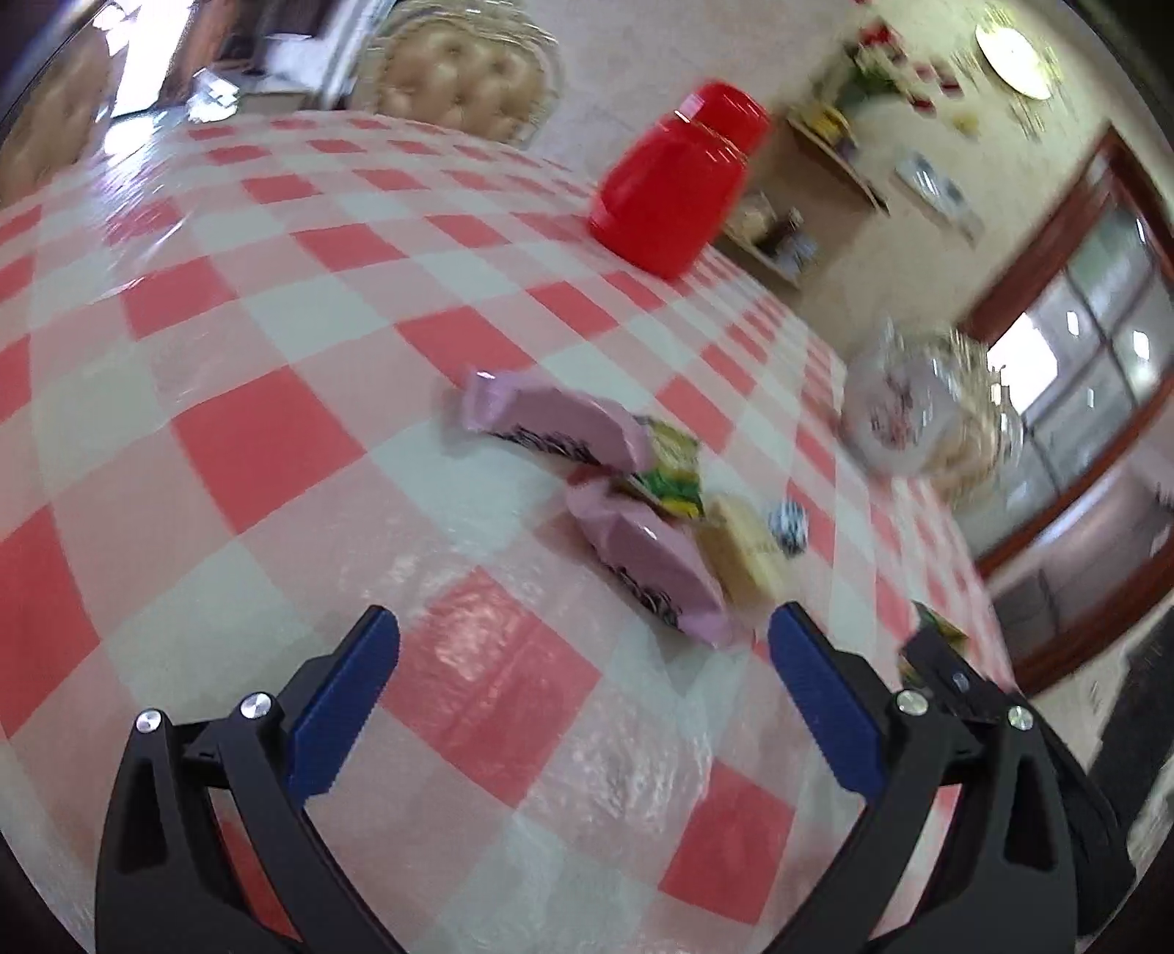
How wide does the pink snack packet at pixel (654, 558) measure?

0.032 metres

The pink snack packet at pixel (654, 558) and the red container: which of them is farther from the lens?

The red container

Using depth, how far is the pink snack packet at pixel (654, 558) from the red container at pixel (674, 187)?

0.390 metres

